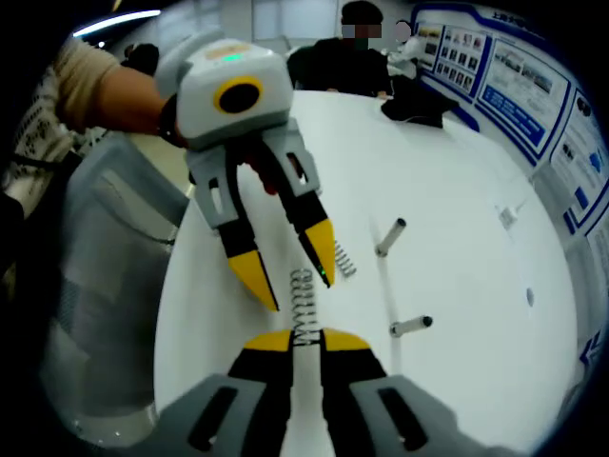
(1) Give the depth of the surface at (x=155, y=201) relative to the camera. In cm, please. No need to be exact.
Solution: 21
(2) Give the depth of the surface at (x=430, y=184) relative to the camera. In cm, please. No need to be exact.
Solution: 30
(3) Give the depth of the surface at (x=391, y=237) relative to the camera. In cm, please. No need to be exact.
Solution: 19
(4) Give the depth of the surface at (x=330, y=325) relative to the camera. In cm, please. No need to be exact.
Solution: 18
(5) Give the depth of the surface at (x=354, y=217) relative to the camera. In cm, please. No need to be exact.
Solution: 25
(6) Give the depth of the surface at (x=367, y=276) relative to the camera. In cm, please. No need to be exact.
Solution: 21
